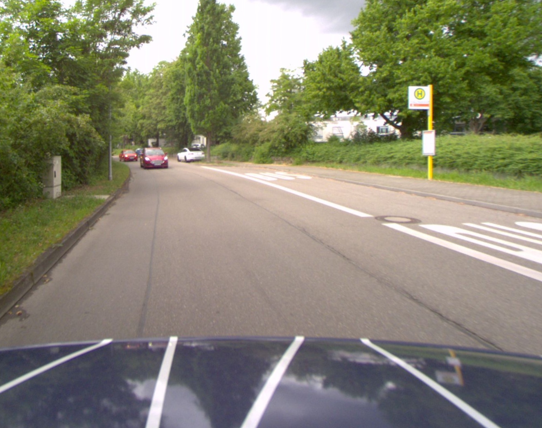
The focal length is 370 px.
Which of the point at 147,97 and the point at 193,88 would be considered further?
the point at 147,97

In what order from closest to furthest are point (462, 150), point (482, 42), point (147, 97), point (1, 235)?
point (1, 235) → point (462, 150) → point (482, 42) → point (147, 97)

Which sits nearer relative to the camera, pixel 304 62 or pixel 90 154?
pixel 90 154

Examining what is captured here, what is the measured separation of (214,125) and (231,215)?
75.9 feet

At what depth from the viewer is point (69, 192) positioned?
35.7 ft

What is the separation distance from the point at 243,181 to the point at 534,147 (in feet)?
32.6

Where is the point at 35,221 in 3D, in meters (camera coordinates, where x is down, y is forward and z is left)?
(0.20, 5.64, 3.95)

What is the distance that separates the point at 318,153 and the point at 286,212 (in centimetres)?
1577

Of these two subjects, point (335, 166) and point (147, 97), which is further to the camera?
point (147, 97)

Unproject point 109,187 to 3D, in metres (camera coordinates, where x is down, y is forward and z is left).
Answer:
(-0.87, 12.86, 5.95)

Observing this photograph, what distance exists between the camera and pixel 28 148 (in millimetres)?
6920

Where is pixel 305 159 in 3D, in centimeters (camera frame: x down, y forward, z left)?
(-354, 2530, -199)

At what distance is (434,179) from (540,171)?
10.9 ft

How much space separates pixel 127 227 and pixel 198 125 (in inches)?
912

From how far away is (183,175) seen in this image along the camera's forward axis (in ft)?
69.9

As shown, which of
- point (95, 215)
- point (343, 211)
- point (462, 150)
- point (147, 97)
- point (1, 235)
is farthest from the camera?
point (147, 97)

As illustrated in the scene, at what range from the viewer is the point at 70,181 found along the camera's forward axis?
442 inches

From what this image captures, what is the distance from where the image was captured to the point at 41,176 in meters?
8.97

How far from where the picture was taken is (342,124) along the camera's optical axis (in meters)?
81.4

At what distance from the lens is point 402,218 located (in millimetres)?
9330

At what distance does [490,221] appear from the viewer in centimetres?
908

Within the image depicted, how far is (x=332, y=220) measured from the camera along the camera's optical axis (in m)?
8.93

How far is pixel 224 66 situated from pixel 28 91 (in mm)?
22771
